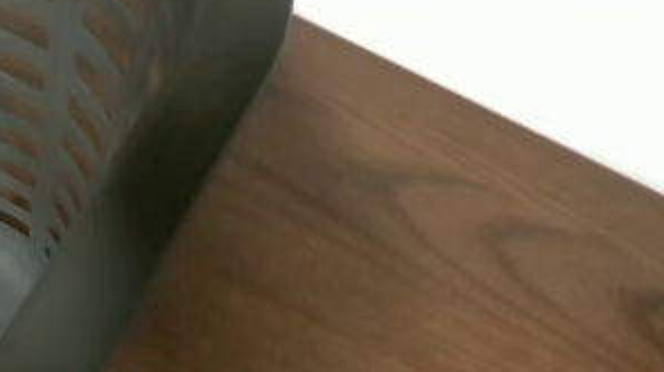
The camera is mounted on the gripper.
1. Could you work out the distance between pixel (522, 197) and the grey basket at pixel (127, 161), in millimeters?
About 418mm.
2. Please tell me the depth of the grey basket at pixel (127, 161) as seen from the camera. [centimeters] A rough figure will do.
14cm from the camera.
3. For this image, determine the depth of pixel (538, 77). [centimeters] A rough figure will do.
It's roughly 51cm from the lens.
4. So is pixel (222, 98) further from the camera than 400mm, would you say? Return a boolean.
False
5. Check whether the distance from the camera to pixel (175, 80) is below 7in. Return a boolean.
True
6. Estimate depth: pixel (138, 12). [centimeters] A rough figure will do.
Maybe 20cm.
